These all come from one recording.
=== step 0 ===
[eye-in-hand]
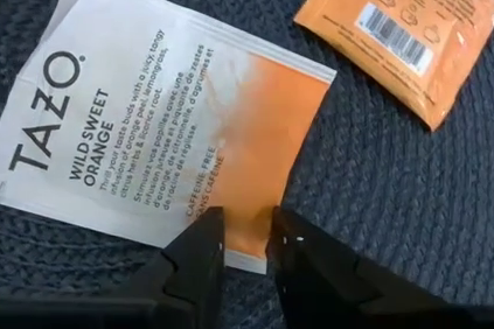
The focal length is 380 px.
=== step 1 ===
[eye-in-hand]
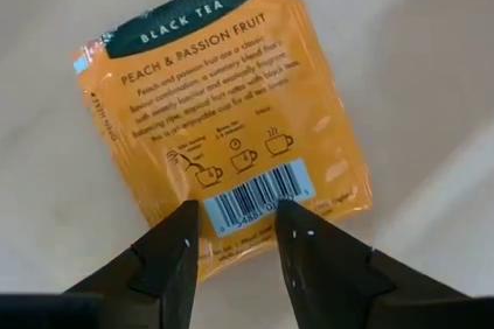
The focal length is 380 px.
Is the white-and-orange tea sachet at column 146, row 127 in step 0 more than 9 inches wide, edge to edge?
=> nope
